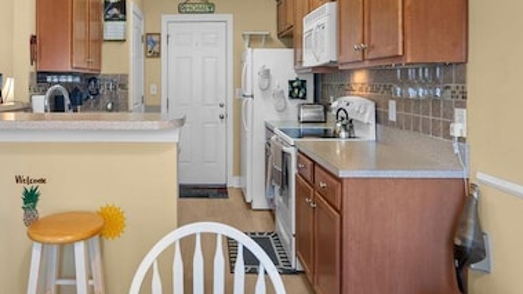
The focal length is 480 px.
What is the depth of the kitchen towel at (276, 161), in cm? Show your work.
Endpoints: (272, 136), (273, 185)
True size ≈ 38.5 cm
Apparent size = √((273 − 272)² + (185 − 136)²) = 49 px
Distance = focal length × true size / apparent size = 480 × 38.5 / 49 = 377.1 cm
